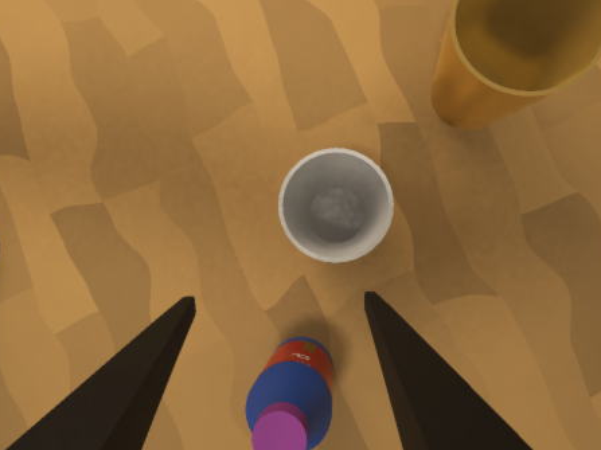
distance camera point (330, 118)
A. 25.5 in B. 13.9 in
Answer: B
distance camera the cup at pixel (335, 204)
A. 13.5 in B. 3.0 in C. 6.4 in D. 28.7 in
Answer: A
distance camera the bottle at pixel (291, 402)
A. 3.3 in B. 2.0 in C. 5.5 in D. 9.1 in
Answer: D
distance camera point (96, 207)
A. 27.7 in B. 14.5 in
Answer: B
distance camera point (426, 106)
A. 13.6 in B. 7.1 in C. 3.7 in
Answer: A
distance camera point (518, 30)
A. 48.3 in B. 29.9 in C. 18.5 in D. 11.5 in
Answer: D
what is distance between the bottle at pixel (291, 402) and point (342, 144)
A. 5.1 in B. 8.5 in
Answer: B
How far into the scene is point (592, 442), counting from the camera?
A. 12.4 in B. 4.2 in C. 7.2 in
Answer: A
